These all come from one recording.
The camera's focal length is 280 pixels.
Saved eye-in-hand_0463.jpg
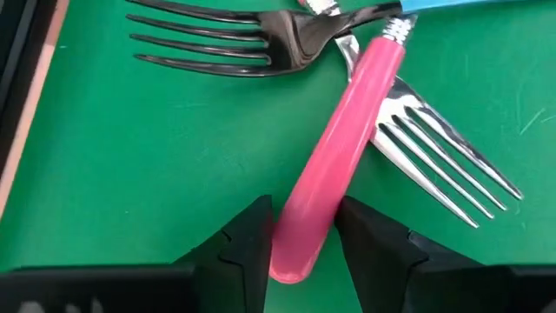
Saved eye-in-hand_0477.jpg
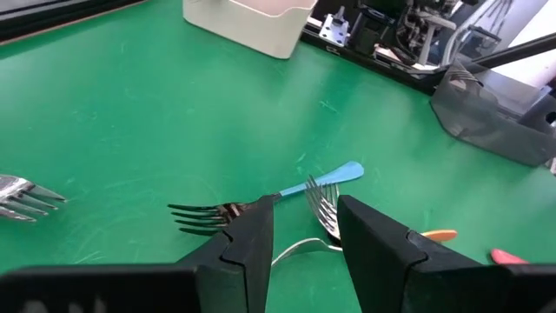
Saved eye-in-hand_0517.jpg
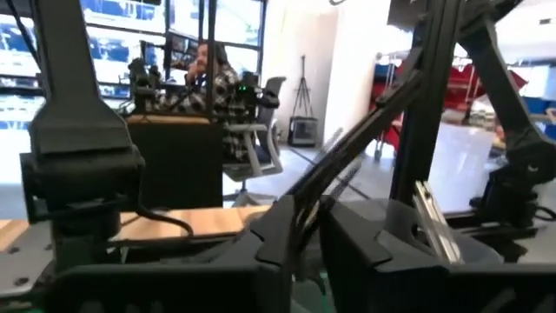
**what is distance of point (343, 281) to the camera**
7.7 centimeters.

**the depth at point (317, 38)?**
454.9 centimeters.

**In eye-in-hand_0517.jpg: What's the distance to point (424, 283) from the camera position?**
4.2 centimeters.

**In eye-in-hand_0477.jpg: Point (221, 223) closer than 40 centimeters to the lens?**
Yes.

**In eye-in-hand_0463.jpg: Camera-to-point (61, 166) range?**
10.5 centimeters.

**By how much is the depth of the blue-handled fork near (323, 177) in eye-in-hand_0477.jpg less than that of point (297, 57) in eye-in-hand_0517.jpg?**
429.7 centimeters.

